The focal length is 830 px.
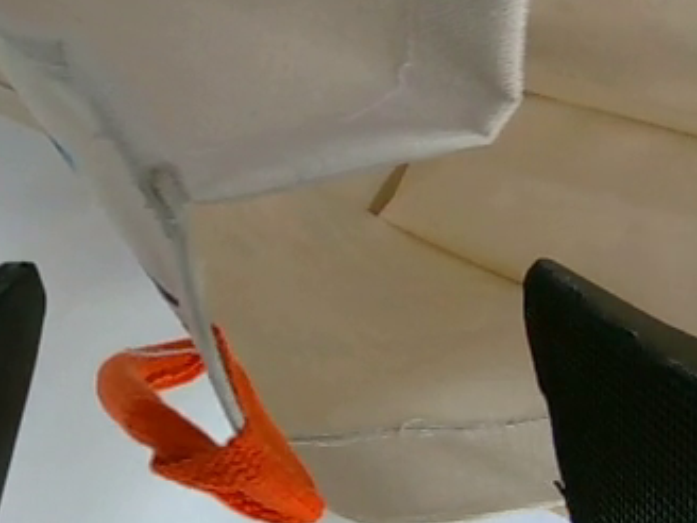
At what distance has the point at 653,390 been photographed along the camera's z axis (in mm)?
104

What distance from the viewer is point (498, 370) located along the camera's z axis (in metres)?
0.294

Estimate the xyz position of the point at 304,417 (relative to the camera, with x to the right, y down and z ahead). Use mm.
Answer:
(-12, 40, 222)

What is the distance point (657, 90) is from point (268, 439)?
27.6 centimetres

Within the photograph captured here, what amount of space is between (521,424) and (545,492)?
0.085 feet

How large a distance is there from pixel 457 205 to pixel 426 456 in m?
0.234

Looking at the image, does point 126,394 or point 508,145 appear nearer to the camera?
point 126,394

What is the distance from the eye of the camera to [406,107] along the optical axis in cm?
15.2

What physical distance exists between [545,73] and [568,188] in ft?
0.193

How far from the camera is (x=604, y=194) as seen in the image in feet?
1.278

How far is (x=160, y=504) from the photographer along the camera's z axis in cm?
43.6

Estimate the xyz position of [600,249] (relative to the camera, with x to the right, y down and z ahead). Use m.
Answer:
(0.111, -0.006, 0.382)

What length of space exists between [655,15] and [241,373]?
0.228 metres

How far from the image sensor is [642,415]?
0.106 metres

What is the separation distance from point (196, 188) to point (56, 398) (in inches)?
10.65

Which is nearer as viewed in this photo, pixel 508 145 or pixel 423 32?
pixel 423 32

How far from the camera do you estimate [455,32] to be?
14.8 centimetres

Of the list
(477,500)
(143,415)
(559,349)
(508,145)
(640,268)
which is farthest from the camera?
(508,145)

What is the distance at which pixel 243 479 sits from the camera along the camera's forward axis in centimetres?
15.6

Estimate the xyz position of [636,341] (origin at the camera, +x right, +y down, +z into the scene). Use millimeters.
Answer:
(37, 10, 113)

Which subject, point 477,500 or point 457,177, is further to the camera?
point 457,177

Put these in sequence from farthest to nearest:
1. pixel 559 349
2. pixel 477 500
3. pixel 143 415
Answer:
pixel 477 500 > pixel 143 415 > pixel 559 349

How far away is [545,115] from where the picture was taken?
43.7cm
